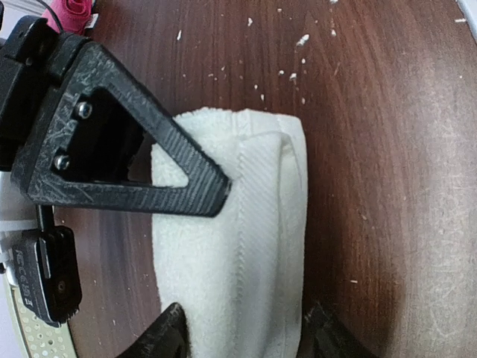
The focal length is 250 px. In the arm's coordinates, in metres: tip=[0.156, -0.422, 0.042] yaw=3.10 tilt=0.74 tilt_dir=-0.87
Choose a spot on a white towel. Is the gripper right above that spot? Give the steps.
White towel: pixel (231, 266)
Spot straight below the gripper: (247, 316)
Offset right in the picture ~ 0.001 m
Offset up in the picture ~ 0.024 m
Picture right, in the arm's axes = (cos(yaw), sin(yaw)) = (cos(3.10), sin(3.10)) = (-0.999, 0.042)
Picture up, in the arm's axes = (-sin(yaw), cos(yaw)) = (-0.042, -0.999)
Move = offset right * picture right + offset up * picture up = 0.001 * (-0.999, 0.042) + 0.024 * (-0.042, -0.999) = (-0.002, -0.024) m
New position = tip + move = (0.156, -0.422) + (-0.002, -0.024) = (0.154, -0.446) m
Length of the move = sqrt((-0.002)**2 + (-0.024)**2) = 0.024 m
Lined up (within 0.02 m)? 0.024 >= 0.02, so no
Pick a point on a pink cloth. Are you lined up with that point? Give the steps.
Pink cloth: pixel (73, 13)
Spot straight below the gripper: (247, 316)
Offset right in the picture ~ -0.272 m
Offset up in the picture ~ 0.312 m
Picture right, in the arm's axes = (cos(yaw), sin(yaw)) = (cos(3.10), sin(3.10)) = (-0.999, 0.042)
Picture up, in the arm's axes = (-sin(yaw), cos(yaw)) = (-0.042, -0.999)
Move = offset right * picture right + offset up * picture up = -0.272 * (-0.999, 0.042) + 0.312 * (-0.042, -0.999) = (0.259, -0.323) m
New position = tip + move = (0.156, -0.422) + (0.259, -0.323) = (0.415, -0.745) m
Length of the move = sqrt(0.259**2 + (-0.323)**2) = 0.414 m
Lined up (within 0.02 m)? 0.414 >= 0.02, so no
